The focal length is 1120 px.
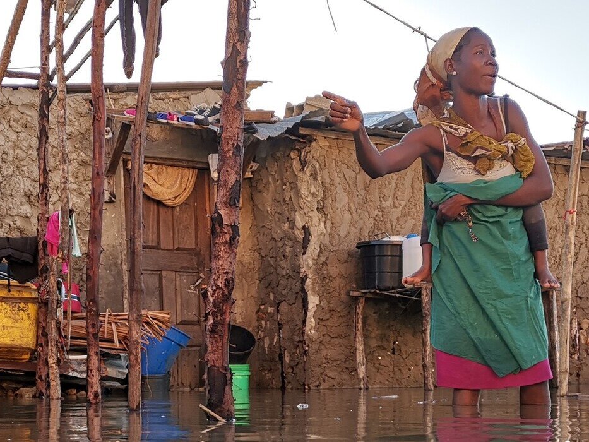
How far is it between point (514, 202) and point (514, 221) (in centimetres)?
9

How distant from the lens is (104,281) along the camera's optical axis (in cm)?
1188

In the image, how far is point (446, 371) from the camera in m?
4.66

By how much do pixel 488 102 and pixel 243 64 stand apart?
46.7 inches

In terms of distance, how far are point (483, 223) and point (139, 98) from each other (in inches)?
90.7

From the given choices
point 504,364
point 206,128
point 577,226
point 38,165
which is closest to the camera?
point 504,364

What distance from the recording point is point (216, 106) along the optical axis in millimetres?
11809

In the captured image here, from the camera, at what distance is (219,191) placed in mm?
5270

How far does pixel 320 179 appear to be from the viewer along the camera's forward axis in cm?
1234

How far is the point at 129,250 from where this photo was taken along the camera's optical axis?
6432mm

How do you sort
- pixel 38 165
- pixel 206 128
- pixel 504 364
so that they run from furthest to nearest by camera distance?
pixel 206 128, pixel 38 165, pixel 504 364

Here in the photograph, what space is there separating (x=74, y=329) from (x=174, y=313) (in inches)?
106

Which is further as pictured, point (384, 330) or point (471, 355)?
point (384, 330)

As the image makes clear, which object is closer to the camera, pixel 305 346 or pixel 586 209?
pixel 305 346

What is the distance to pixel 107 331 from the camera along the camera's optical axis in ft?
33.1

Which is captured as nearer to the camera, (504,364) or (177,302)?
(504,364)

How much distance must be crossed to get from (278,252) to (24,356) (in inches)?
149

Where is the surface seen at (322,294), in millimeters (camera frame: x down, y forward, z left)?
(803, 12212, -308)

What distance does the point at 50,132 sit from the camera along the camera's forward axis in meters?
12.1

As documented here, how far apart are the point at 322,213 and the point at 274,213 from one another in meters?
0.57

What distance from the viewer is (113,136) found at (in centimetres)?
1190

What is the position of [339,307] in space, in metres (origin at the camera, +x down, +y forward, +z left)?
(0.95, 12.35, -0.50)

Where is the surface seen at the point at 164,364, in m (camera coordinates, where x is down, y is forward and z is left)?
(1.40, 10.79, 1.26)
